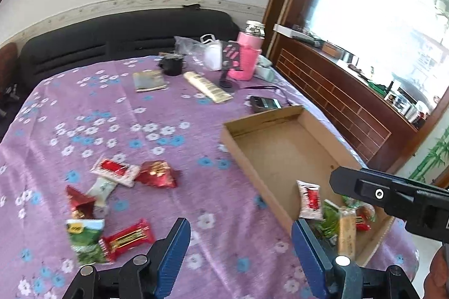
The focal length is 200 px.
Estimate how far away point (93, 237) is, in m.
0.159
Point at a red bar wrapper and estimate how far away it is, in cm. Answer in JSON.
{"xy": [157, 173], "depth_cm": 24.4}
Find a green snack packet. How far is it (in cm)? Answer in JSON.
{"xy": [84, 232], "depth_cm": 15.8}
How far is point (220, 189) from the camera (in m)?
0.288
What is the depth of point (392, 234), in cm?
29.7
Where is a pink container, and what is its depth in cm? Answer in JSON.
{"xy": [249, 55], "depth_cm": 47.9}
